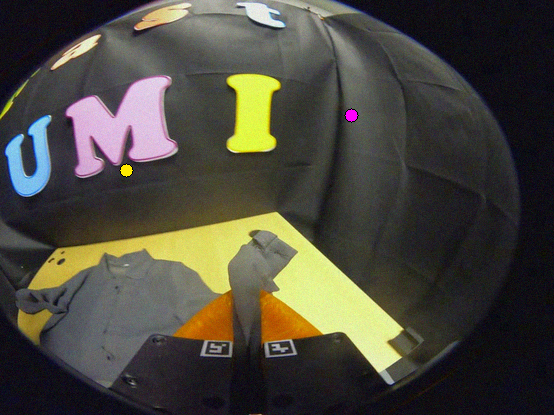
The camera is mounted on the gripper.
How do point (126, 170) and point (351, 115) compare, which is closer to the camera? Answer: Point (126, 170).
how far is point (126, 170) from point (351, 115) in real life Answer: 77.9 cm.
